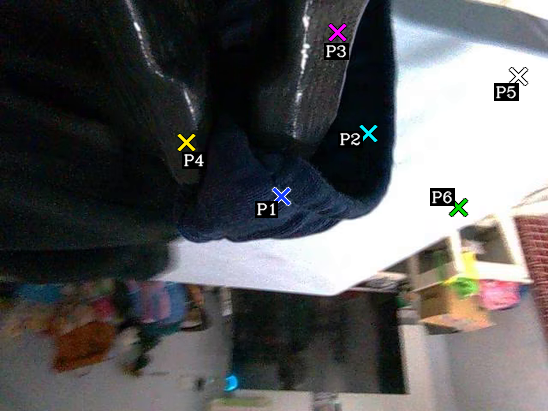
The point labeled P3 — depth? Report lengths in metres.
0.055
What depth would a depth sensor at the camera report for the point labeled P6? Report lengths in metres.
0.451
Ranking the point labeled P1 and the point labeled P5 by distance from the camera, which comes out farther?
point labeled P5
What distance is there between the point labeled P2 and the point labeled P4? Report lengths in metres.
0.046
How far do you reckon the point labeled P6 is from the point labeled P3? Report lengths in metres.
0.458
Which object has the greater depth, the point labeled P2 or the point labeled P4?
point labeled P2
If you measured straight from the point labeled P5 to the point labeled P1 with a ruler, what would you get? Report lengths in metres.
0.275
